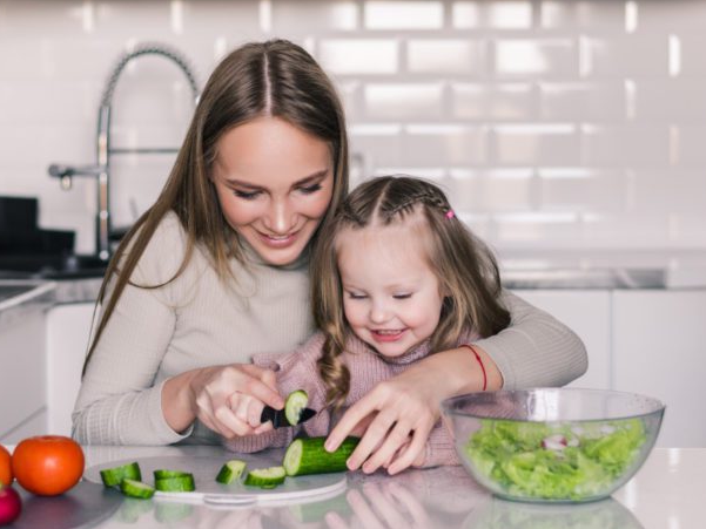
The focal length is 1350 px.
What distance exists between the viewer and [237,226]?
74.5 inches

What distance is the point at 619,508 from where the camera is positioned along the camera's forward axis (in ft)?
4.24

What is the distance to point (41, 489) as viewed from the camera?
129 cm

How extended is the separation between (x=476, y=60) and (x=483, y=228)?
1.47 feet

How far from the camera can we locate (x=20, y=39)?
3.55m

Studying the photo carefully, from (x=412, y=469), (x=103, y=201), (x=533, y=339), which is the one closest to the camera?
(x=412, y=469)

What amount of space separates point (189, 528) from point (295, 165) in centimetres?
71

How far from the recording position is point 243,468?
1386mm

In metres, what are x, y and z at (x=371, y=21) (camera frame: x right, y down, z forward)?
(0.05, -0.64, 3.56)

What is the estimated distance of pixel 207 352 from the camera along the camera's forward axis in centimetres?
199

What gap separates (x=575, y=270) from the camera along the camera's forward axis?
2.99 meters

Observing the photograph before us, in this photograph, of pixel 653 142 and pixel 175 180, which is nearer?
pixel 175 180

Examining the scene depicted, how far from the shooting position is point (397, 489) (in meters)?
1.37

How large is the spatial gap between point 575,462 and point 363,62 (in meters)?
2.40

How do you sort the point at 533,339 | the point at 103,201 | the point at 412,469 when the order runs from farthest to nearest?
the point at 103,201 > the point at 533,339 > the point at 412,469

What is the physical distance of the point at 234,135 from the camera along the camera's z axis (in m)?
1.82

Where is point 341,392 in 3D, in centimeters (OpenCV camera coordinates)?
(-2, 17, 180)

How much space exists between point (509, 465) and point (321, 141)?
0.70 metres

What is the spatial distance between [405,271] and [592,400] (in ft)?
1.46

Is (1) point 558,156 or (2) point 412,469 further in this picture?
(1) point 558,156

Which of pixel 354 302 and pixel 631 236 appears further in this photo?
pixel 631 236

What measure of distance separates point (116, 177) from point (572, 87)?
123 cm

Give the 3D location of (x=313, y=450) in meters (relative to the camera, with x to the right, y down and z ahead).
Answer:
(-0.04, 0.19, 1.41)
